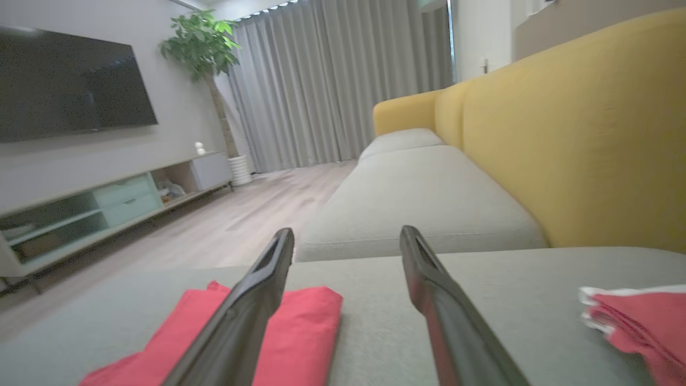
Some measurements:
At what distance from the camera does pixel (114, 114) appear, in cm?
209.5 centimeters.

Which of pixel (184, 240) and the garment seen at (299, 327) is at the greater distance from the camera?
Pixel (184, 240).

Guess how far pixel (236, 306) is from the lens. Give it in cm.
7.1 centimeters.

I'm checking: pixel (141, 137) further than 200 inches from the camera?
No.

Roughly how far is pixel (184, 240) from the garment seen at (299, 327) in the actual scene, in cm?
189.4 centimeters.

